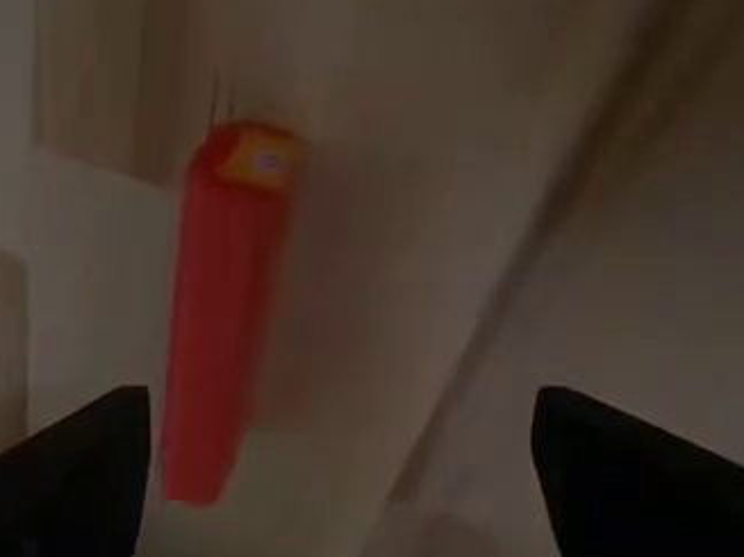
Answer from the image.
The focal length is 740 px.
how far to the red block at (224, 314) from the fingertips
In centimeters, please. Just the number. 2.8
